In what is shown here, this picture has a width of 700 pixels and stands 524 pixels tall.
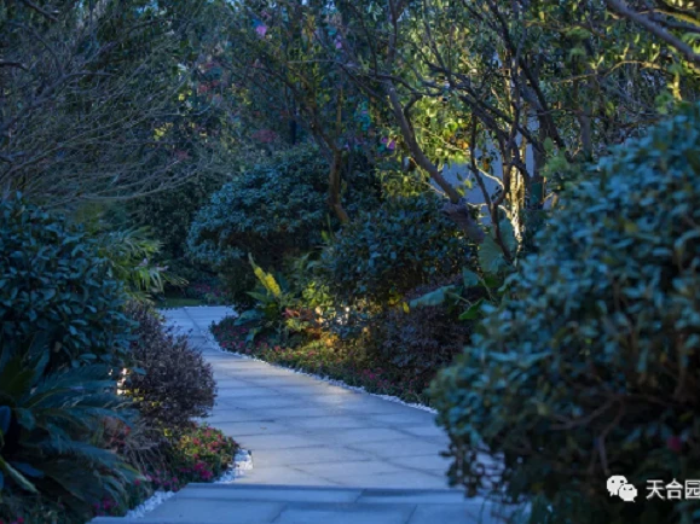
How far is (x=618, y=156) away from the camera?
10.9 ft

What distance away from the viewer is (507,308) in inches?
134

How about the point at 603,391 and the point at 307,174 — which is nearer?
the point at 603,391

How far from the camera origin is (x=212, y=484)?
6545 millimetres

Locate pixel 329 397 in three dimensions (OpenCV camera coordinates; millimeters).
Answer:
(-227, 1501, 10654)

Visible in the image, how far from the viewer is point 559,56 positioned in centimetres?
887

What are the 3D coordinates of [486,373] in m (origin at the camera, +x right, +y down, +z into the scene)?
(0.42, 0.35, 3.00)

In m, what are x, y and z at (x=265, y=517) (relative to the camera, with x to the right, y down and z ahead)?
(-0.48, 1.44, 5.43)

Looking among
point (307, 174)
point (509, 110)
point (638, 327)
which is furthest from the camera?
point (307, 174)

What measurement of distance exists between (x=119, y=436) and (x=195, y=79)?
14.1 ft

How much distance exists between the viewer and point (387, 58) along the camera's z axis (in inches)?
391

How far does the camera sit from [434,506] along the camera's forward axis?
18.1ft

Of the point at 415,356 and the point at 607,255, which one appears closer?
the point at 607,255

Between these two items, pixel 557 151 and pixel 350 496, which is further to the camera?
pixel 557 151

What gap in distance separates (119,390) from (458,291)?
4.28m

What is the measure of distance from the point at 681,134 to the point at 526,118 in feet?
22.4

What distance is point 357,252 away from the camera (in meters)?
11.7

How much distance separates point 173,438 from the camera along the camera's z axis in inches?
278

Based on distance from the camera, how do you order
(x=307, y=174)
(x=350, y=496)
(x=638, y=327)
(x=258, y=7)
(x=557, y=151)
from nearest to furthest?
1. (x=638, y=327)
2. (x=350, y=496)
3. (x=557, y=151)
4. (x=258, y=7)
5. (x=307, y=174)

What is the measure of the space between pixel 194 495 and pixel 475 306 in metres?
3.86

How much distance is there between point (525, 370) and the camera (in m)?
2.95

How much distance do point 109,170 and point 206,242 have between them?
716cm

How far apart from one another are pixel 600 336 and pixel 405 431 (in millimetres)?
6006
